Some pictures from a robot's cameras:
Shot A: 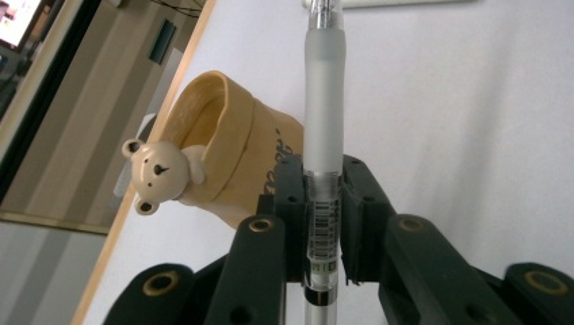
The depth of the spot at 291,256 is 7.9 cm.
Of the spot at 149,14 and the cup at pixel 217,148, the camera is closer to the cup at pixel 217,148.
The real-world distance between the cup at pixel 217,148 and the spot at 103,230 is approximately 138.4 cm.
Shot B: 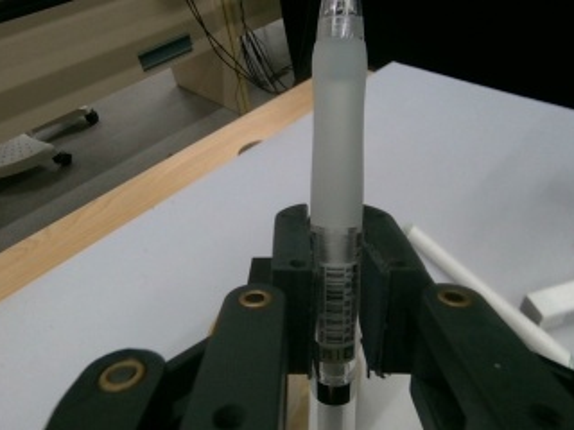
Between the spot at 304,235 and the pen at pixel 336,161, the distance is 1.8 cm.
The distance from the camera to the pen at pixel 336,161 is 8.6 cm.
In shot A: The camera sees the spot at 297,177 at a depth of 9.0 cm.
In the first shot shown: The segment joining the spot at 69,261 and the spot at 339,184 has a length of 146.2 cm.
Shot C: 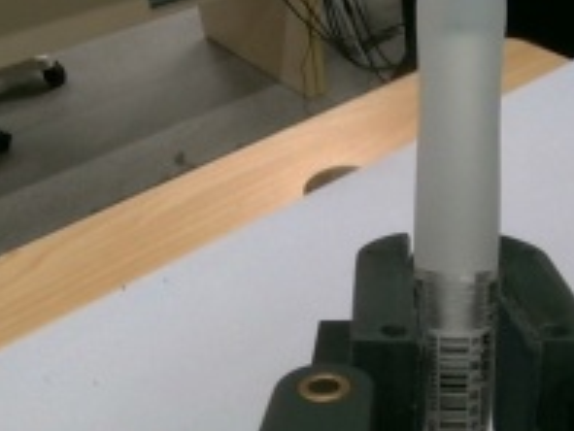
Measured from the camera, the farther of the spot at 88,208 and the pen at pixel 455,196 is the spot at 88,208.
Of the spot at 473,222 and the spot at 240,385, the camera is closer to the spot at 473,222.
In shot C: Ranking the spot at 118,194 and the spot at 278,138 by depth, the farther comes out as the spot at 118,194.
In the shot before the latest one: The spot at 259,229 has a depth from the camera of 35.3 cm.
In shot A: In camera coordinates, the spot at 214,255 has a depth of 23.7 cm.
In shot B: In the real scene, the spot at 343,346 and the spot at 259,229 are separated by 26.6 cm, point to point.
